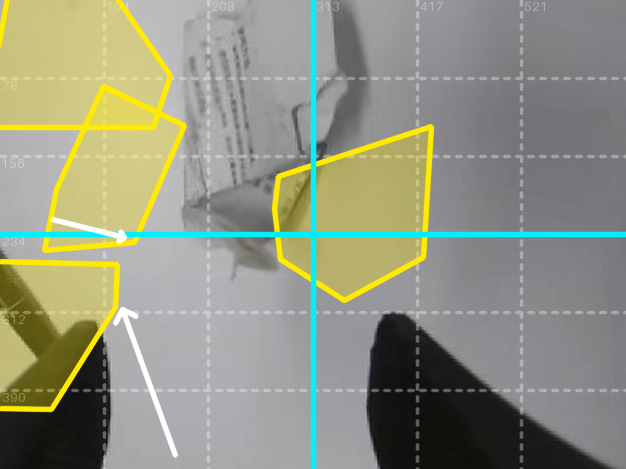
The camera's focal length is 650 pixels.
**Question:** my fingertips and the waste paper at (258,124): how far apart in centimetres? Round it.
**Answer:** roughly 9cm

